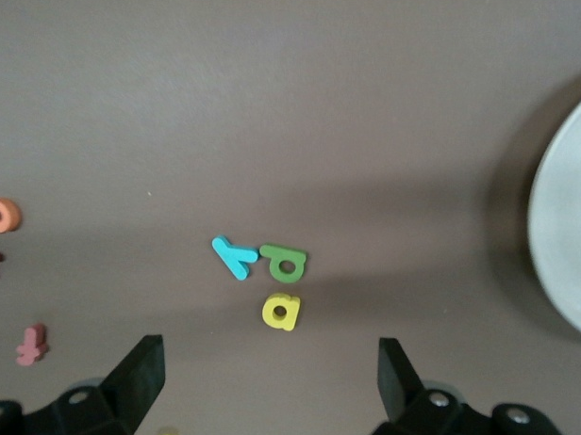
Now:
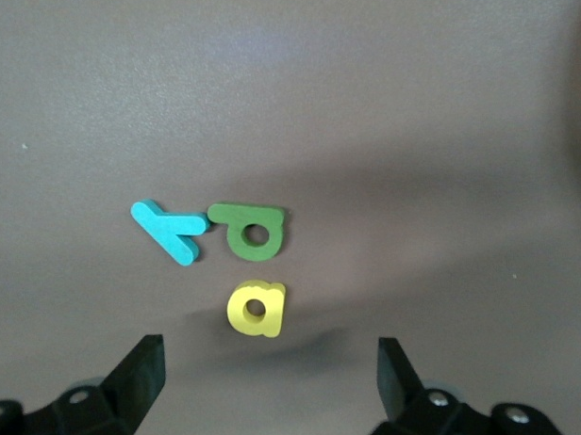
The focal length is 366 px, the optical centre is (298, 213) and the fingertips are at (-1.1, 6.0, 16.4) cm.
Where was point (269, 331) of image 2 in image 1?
[287, 326]
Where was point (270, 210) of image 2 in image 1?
[298, 253]
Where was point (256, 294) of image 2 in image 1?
[281, 302]
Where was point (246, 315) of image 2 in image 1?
[274, 315]
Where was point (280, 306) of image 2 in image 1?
[296, 311]
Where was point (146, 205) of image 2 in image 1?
[222, 240]
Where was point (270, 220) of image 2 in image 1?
[297, 259]
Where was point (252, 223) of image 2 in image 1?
[286, 259]
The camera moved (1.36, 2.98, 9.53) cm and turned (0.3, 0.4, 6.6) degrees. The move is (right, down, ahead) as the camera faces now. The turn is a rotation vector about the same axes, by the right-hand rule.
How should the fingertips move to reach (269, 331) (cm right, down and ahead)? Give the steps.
In image 1: (287, 326)
Lens distortion: small
With the camera's turn undone = (287, 326) rotated by (-0.3, -0.4, -6.6) degrees = (298, 329)
Parallax in x = 298 - 269 = 29 px
Pixels from centre = 298 - 298 = 0 px
Depth = (focal length * move right - pixels from centre * move ahead) / parallax = (366 * 1.36 - 0 * 9.53) / 29 = (497.76 - 0) / 29 = 497.76 / 29 = 17.2 cm
Right of the camera = (x - centre x) * depth / focal length = (269 - 298) * 17.2 / 366 = -1.4 cm
Down from the camera = (y - centre y) * depth / focal length = (331 - 213) * 17.2 / 366 = 5.5 cm
Offset = (right, down, depth) - fingertips = (-1.4, 5.5, 17.2) - (-1.1, 6.0, 16.4) = (-0.3, -0.5, 0.8) cm
Between the fingers? maybe
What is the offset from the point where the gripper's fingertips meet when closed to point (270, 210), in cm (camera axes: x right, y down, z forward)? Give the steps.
In image 1: (298, 253)
Lens distortion: small
With the camera's turn undone = (298, 253) rotated by (-0.3, -0.4, -6.6) degrees = (300, 255)
Parallax in y = 255 - 210 = 45 px
Pixels from centre = 255 - 213 = 42 px
Depth = (focal length * move down - pixels from centre * move ahead) / parallax = (366 * 2.98 - 42 * 9.53) / 45 = (1090.68 - 400.26) / 45 = 690.42 / 45 = 15.3 cm
Right of the camera = (x - centre x) * depth / focal length = (270 - 298) * 15.3 / 366 = -1.2 cm
Down from the camera = (y - centre y) * depth / focal length = (210 - 213) * 15.3 / 366 = -0.1 cm
Offset = (right, down, depth) - fingertips = (-1.2, -0.1, 15.3) - (-1.1, 6.0, 16.4) = (-0.1, -6.1, -1.1) cm
Between the fingers? no
